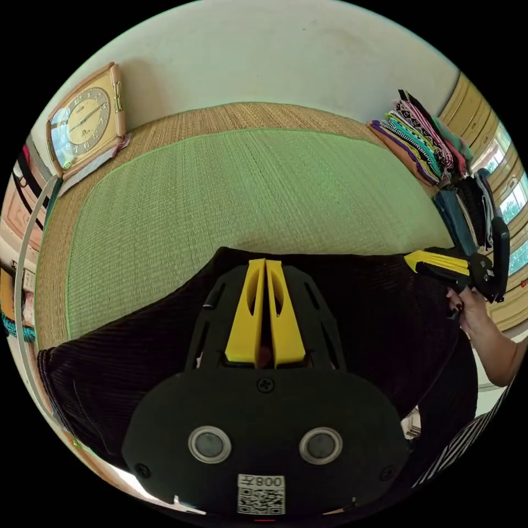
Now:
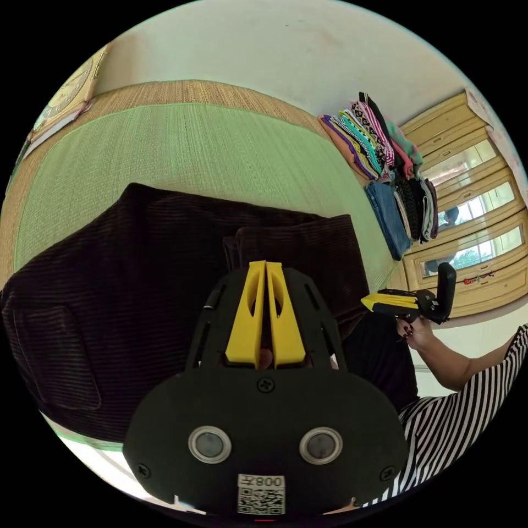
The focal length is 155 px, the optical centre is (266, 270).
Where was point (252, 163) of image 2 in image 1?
[339, 197]
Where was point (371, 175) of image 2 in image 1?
[433, 180]
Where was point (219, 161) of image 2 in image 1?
[307, 201]
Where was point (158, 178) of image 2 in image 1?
[244, 230]
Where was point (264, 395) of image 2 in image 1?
on the gripper
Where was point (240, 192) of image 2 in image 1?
[338, 239]
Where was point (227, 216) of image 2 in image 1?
[340, 280]
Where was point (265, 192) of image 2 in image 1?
[360, 233]
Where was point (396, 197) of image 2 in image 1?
[459, 201]
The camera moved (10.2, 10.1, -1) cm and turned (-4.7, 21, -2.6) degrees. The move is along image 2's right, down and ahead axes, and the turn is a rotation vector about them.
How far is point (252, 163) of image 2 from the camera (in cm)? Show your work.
In image 1: (339, 197)
Lens distortion: too large to triangulate
Depth ~ 39.0 cm
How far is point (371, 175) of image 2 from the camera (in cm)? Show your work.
In image 1: (433, 180)
Lens distortion: too large to triangulate
Depth ~ 89.0 cm
